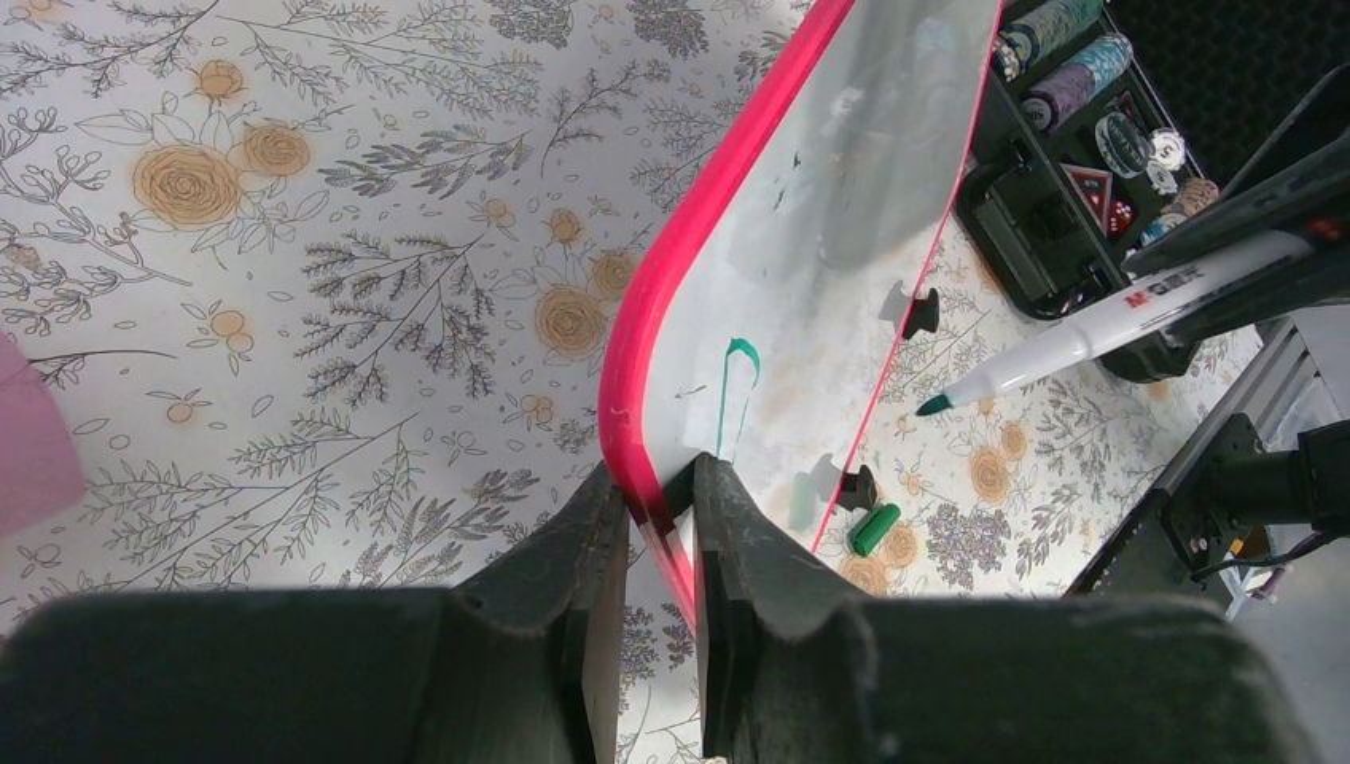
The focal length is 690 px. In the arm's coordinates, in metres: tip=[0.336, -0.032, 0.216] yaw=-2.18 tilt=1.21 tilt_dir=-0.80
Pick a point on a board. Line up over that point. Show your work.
Board: at (776, 279)
Spot straight below the gripper: (485, 541)
Error right in the picture ~ 0.019 m
Error up in the picture ~ 0.044 m
Picture right, in the arm's axes = (cos(yaw), sin(yaw)) = (cos(-2.18), sin(-2.18)) = (-0.572, -0.820)
Picture up, in the arm's axes = (-sin(yaw), cos(yaw)) = (0.820, -0.572)
Move = error right * picture right + error up * picture up = 0.019 * (-0.572, -0.820) + 0.044 * (0.820, -0.572) = (0.025, -0.041) m
New position = tip + move = (0.336, -0.032) + (0.025, -0.041) = (0.361, -0.073) m
Distance to move = sqrt(0.025**2 + (-0.041)**2) = 0.048 m
Lined up already (within 0.02 m)? 0.048 >= 0.02, so no
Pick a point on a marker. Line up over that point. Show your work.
Marker: at (1178, 290)
Spot straight below the gripper: (485, 541)
Error right in the picture ~ 0.079 m
Error up in the picture ~ 0.032 m
Picture right, in the arm's axes = (cos(yaw), sin(yaw)) = (cos(-2.18), sin(-2.18)) = (-0.572, -0.820)
Picture up, in the arm's axes = (-sin(yaw), cos(yaw)) = (0.820, -0.572)
Move = error right * picture right + error up * picture up = 0.079 * (-0.572, -0.820) + 0.032 * (0.820, -0.572) = (-0.019, -0.083) m
New position = tip + move = (0.336, -0.032) + (-0.019, -0.083) = (0.317, -0.115) m
Distance to move = sqrt((-0.019)**2 + (-0.083)**2) = 0.085 m
Lined up already (within 0.02 m)? 0.085 >= 0.02, so no
